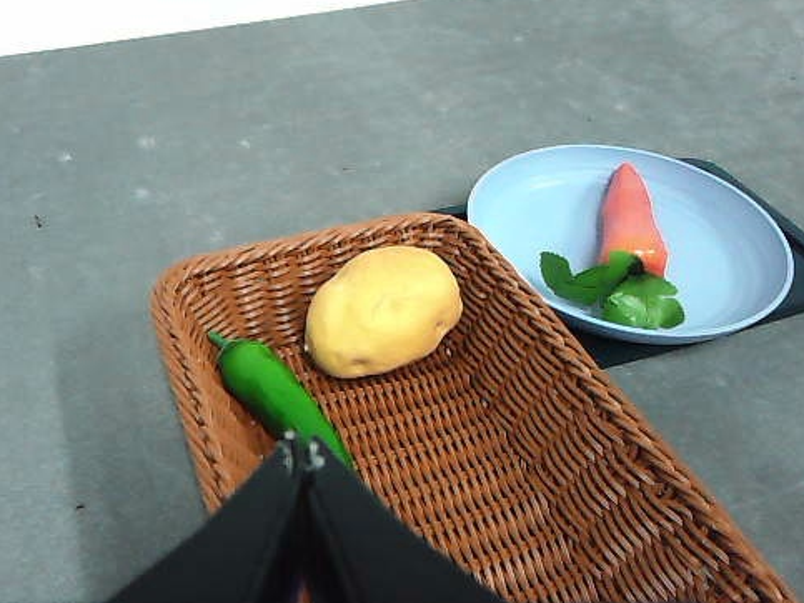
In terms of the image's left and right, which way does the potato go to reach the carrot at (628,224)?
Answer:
right
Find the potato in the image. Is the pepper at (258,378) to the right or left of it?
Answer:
left
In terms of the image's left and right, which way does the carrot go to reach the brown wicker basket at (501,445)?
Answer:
left
